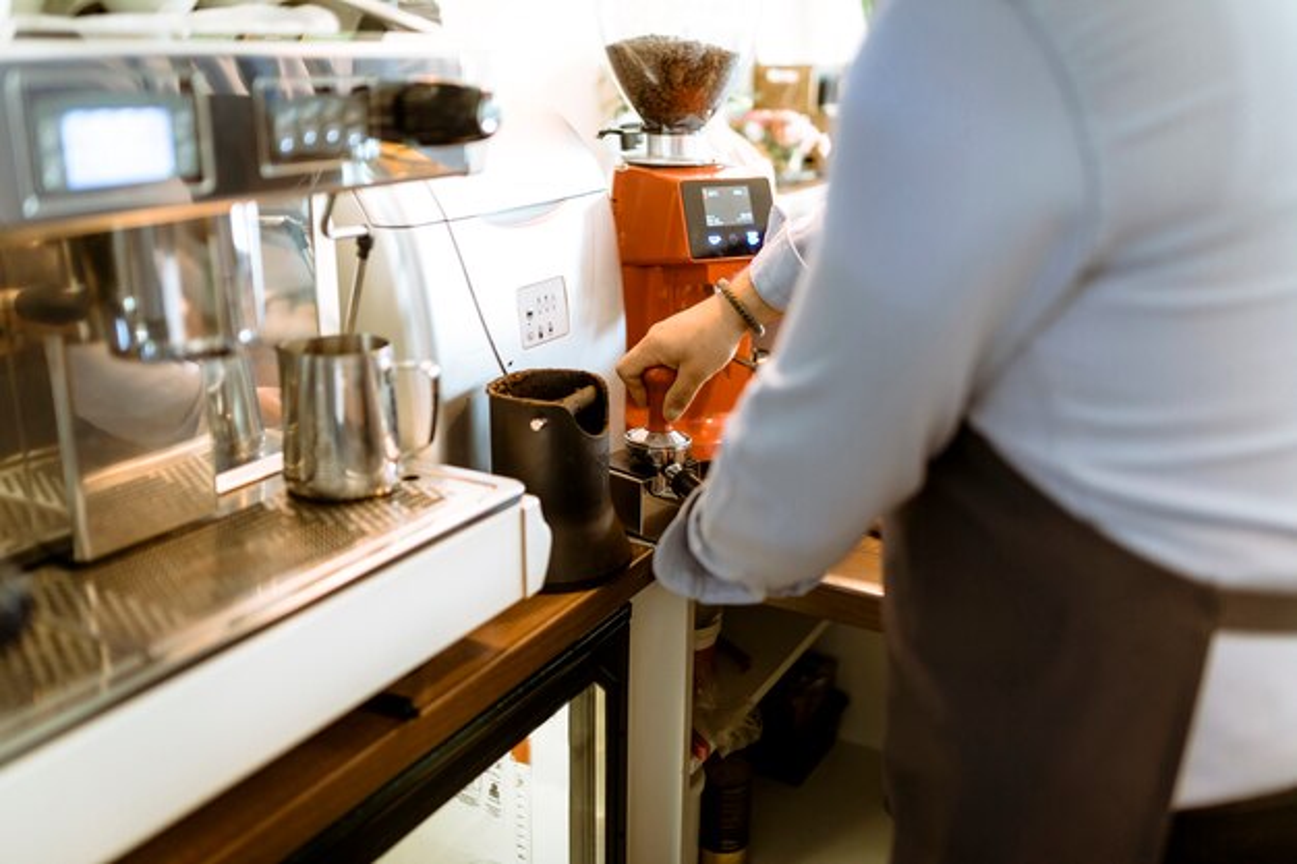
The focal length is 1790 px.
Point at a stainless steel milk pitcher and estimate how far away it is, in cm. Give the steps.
Location: (344, 415)
Edges: (344, 500), (347, 334)
Span in pixels = √((347 − 344)² + (500 − 334)²) = 166 px
Actual span ≈ 11.5 cm
Depth = focal length × actual span ÷ span in pixels = 1790 × 11.5 ÷ 166 = 124.0 cm
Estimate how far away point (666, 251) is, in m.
1.610
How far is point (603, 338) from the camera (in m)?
1.597
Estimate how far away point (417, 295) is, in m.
1.365
